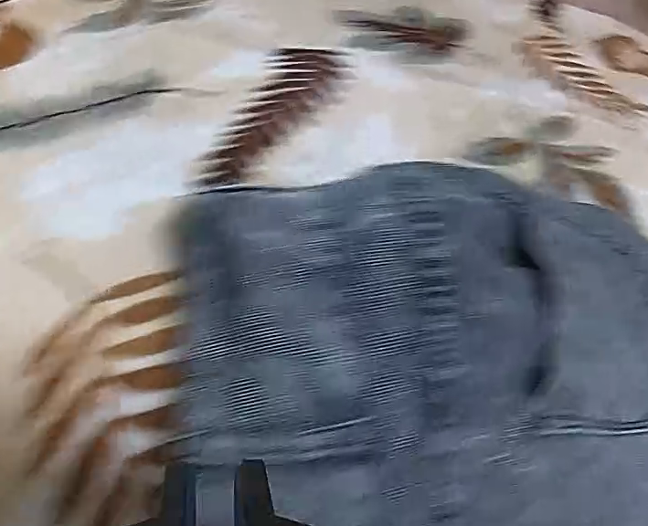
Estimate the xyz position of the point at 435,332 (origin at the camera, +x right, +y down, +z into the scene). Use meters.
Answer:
(0.047, 0.028, 0.230)

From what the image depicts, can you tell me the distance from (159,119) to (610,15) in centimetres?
68.3

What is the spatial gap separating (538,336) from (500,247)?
45 mm

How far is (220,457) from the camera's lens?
20.6cm

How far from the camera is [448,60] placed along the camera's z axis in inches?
19.82

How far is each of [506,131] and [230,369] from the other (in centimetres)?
32.5

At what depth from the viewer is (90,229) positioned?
0.294 metres

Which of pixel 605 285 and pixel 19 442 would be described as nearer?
pixel 19 442

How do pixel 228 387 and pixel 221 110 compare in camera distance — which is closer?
pixel 228 387

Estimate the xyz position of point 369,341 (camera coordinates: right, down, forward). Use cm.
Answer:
(1.9, 3.1, 22.7)

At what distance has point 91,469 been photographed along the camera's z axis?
8.38 inches

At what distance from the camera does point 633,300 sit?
0.287 m

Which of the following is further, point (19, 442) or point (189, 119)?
point (189, 119)

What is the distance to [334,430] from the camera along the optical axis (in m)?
0.211

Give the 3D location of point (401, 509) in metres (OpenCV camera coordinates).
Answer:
(0.033, 0.093, 0.200)

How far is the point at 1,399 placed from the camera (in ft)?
0.729

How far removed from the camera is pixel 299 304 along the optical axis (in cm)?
23.3

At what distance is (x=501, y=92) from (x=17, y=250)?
0.417 metres

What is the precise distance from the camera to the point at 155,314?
0.265 meters

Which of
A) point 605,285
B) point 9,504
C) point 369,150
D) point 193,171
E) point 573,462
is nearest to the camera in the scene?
point 9,504

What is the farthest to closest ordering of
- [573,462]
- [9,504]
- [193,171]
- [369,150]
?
[369,150] > [193,171] > [573,462] > [9,504]

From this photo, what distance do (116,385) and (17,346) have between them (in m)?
0.056

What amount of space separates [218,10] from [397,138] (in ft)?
0.765
